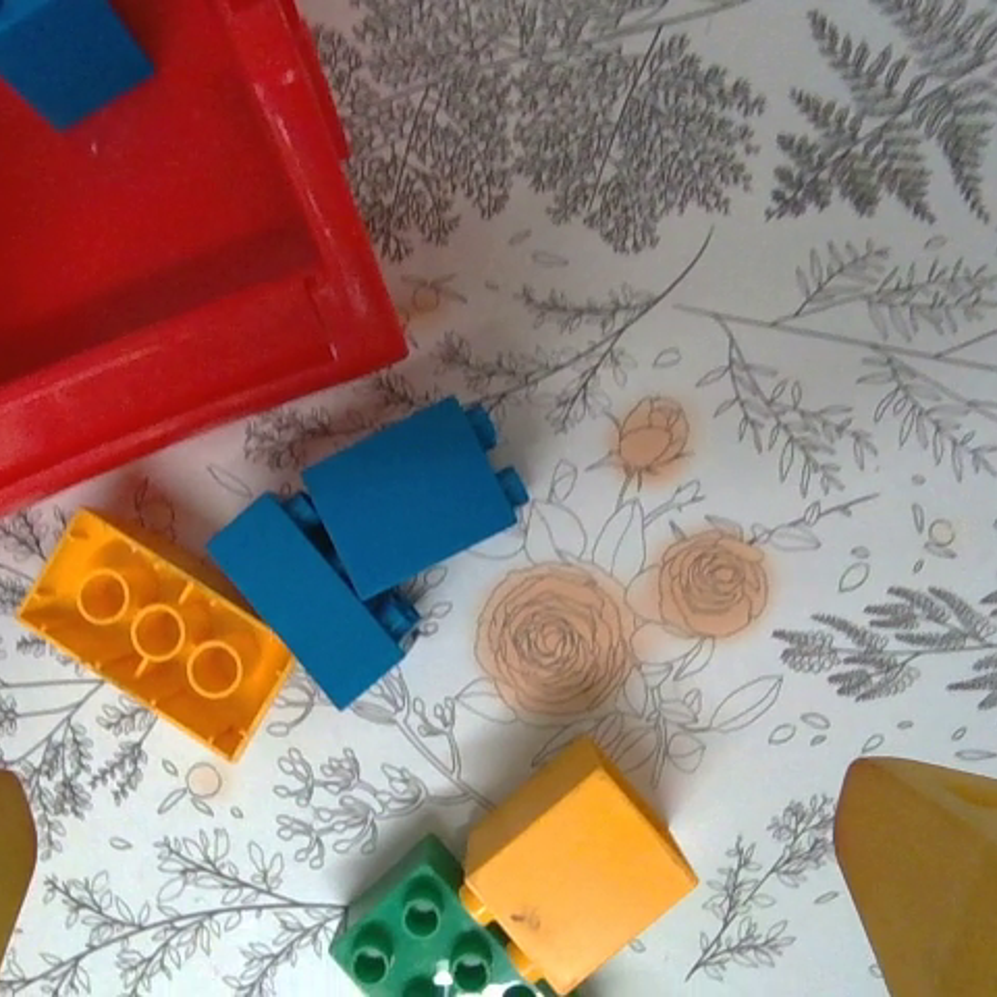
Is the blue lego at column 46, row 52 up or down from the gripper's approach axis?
up

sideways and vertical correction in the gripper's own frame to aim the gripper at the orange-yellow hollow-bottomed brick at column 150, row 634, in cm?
left: 6.6 / down: 3.9

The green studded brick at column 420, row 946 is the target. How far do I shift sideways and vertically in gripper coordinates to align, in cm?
left: 0.2 / down: 9.8

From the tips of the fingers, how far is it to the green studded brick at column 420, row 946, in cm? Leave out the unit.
11.2

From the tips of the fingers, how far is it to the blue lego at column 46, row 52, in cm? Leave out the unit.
19.5

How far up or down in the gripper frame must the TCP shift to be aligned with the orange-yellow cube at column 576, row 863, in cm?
down: 6.9

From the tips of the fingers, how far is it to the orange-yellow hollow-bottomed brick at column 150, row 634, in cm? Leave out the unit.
12.0

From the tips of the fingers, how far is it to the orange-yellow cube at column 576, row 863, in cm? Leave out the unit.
9.2

